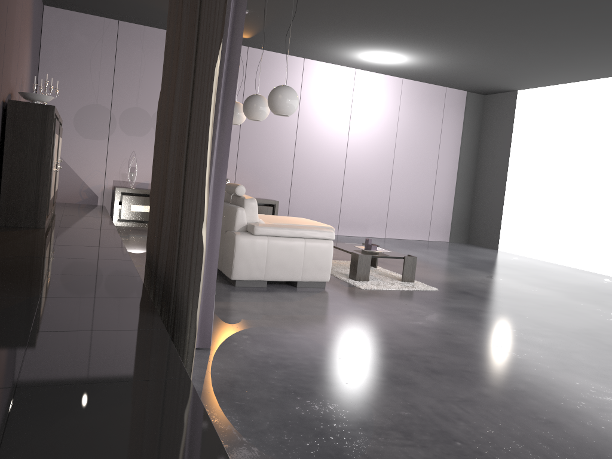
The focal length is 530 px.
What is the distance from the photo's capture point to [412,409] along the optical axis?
238 centimetres

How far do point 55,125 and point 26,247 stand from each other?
4.78 ft

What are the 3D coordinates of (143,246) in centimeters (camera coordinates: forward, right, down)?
(609, -187, 50)

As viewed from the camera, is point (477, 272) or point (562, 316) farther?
point (477, 272)

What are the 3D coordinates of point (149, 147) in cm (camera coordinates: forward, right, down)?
(816, -241, -86)

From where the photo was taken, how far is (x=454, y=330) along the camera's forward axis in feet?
12.6

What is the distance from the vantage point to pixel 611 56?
23.0ft

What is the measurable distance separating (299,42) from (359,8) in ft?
6.62

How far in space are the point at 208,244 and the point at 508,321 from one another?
2.71 metres

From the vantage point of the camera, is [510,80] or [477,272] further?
[510,80]

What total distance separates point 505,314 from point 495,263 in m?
3.61

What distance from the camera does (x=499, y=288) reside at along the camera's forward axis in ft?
19.0

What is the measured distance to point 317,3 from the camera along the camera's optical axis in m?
6.12

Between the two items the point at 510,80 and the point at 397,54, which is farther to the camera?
the point at 510,80

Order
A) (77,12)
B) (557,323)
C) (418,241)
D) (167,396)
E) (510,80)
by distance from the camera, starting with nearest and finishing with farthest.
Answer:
(167,396), (557,323), (77,12), (510,80), (418,241)

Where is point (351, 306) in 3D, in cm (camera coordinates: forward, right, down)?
(421, 36, 82)

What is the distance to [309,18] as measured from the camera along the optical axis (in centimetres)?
673

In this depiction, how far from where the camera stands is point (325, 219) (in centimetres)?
944

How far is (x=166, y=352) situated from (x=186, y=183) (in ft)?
3.57

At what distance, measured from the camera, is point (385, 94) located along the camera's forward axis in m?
9.71

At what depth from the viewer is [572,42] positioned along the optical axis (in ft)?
21.6

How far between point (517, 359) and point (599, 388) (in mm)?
478

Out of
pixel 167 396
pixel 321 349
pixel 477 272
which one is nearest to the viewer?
pixel 167 396
